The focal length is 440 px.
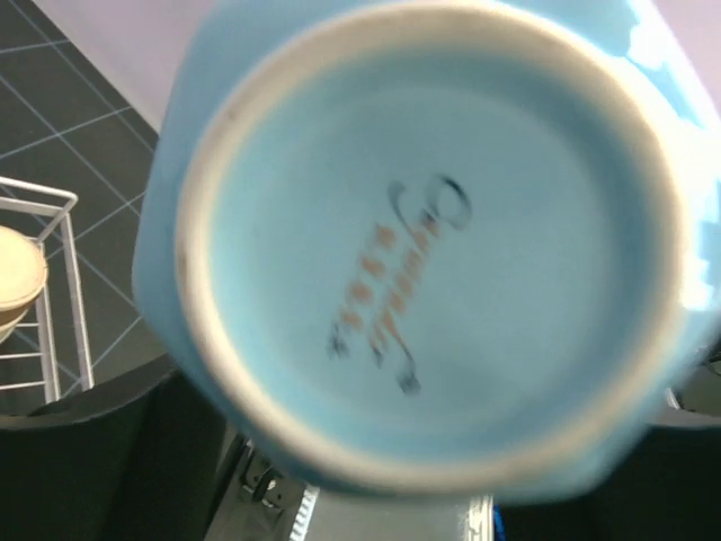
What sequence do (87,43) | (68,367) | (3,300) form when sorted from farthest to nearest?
1. (87,43)
2. (68,367)
3. (3,300)

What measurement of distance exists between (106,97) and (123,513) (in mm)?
684

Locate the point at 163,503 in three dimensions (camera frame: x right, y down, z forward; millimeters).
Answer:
(-38, 45, 85)

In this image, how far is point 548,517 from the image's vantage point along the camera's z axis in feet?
0.270

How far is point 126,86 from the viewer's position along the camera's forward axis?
64.3cm

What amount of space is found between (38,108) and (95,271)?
0.704ft

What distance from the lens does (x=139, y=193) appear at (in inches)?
22.92

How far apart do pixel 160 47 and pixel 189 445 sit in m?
0.697

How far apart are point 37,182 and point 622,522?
59.0 cm

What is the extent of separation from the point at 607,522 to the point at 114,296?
1.741 ft

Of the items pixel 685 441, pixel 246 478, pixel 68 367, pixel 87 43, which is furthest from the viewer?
pixel 87 43

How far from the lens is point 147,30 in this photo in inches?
24.70

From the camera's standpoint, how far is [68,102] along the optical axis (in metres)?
0.556

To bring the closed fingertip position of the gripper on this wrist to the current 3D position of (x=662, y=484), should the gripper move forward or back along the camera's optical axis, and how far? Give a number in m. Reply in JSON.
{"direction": "back", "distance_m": 0.094}

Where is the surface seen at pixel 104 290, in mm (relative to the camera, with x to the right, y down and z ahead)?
(-286, 19, 488)

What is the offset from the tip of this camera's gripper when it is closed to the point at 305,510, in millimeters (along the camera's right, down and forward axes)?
(-68, 286, 415)

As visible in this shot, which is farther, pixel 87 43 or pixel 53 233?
pixel 87 43

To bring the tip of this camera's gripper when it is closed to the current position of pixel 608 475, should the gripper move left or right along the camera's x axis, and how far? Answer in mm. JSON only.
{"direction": "right", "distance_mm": 40}

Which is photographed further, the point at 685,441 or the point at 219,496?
the point at 219,496

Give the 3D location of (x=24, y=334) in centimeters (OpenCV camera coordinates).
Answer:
(-31.6, 5.7, 40.9)

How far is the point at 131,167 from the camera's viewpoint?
0.588 m

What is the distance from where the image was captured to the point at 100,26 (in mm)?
625

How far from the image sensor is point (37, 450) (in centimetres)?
5.1

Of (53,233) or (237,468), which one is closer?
(53,233)

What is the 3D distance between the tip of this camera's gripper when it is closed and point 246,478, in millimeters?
447

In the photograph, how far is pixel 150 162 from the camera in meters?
0.618

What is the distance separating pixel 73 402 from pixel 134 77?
708 mm
